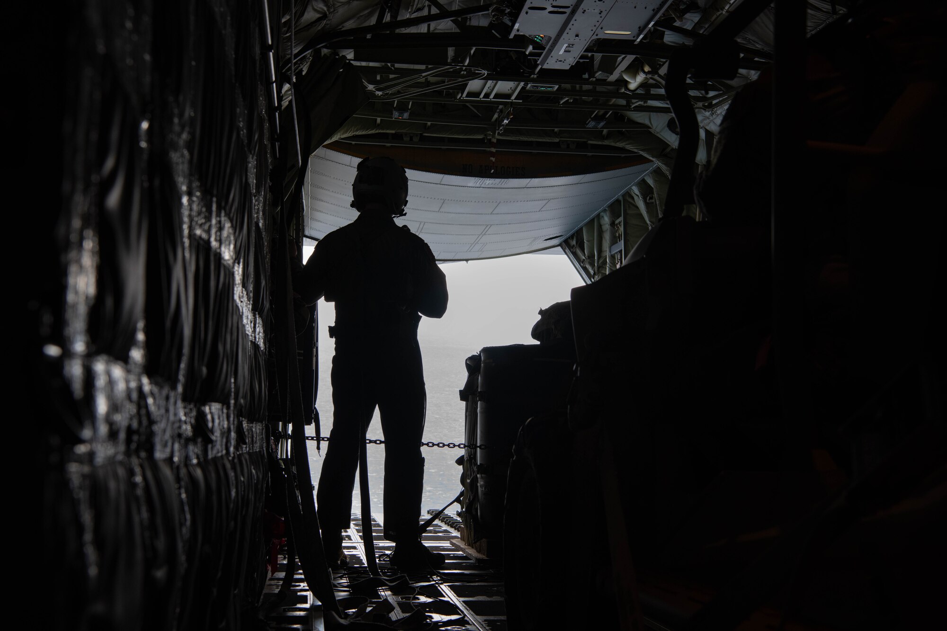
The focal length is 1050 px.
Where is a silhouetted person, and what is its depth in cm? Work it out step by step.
Location: (375, 356)
Opposite edges: (375, 160), (395, 564)
Span in pixels = sqrt((395 - 375)^2 + (564 - 160)^2) = 404 px
True span ≈ 189.9 cm
Depth = focal length * true span / span in pixels = 1050 * 189.9 / 404 = 493.6 cm
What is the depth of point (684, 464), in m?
3.151
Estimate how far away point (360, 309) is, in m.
4.949
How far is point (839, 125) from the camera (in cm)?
292.6
